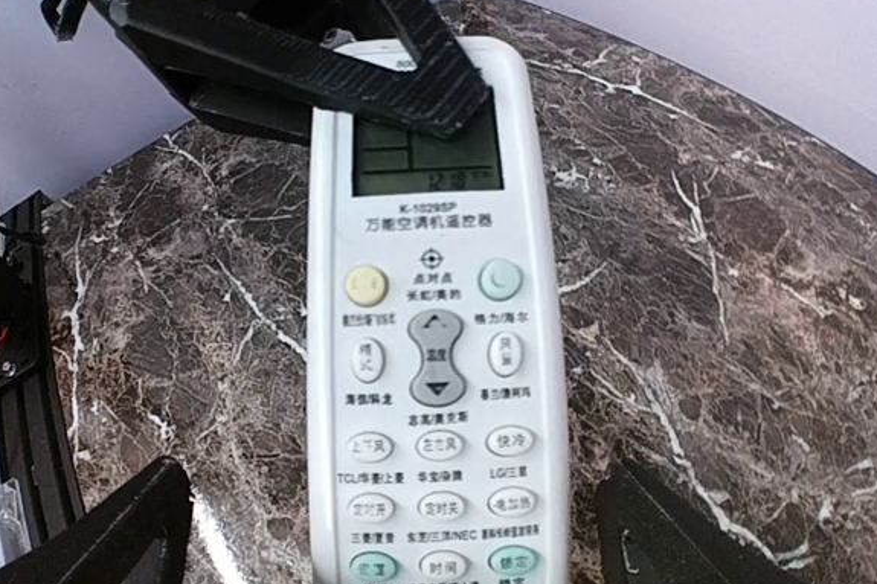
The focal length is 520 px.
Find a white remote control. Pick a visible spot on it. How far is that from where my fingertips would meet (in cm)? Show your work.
Where the fingertips would meet: at (396, 493), depth ≈ 9.4 cm
White remote control: at (436, 398), depth ≈ 8.9 cm
Forward = object depth - fingertip depth = 8.9 - 9.4 = -0.5 cm
Right of the fingertips ≈ 0.7 cm
Down from the fingertips ≈ -2.2 cm
Total distance = √(forward² + right² + down²) = √((-0.5)² + 0.7² + (-2.2)²) = 2.4 cm
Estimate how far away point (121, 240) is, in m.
0.481
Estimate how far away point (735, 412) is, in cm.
26.1
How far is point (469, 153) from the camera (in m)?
0.106
